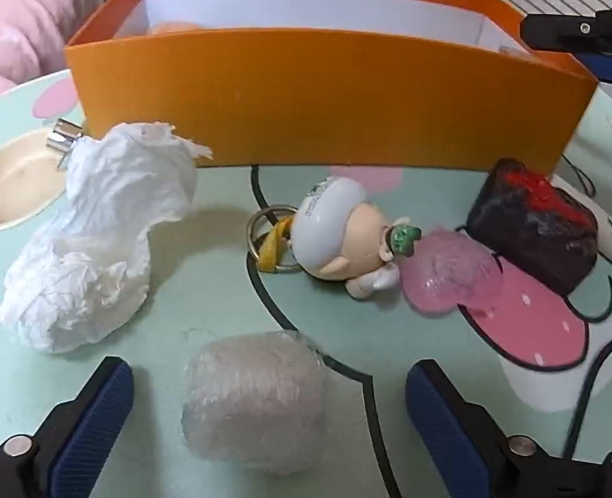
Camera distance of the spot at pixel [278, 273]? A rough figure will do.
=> 14 centimetres
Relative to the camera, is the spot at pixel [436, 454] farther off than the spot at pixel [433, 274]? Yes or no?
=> no
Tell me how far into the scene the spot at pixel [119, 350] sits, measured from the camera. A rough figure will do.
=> 12 centimetres
